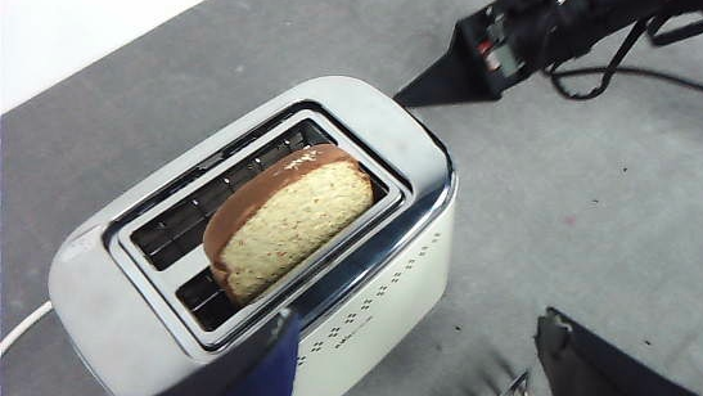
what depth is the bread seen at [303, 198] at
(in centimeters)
33.8 cm.
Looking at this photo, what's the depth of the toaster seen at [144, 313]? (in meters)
Approximately 0.338 m.
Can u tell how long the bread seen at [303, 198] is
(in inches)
4.1 in end to end.
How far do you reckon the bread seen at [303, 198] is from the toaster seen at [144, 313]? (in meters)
Best guess: 0.113 m.
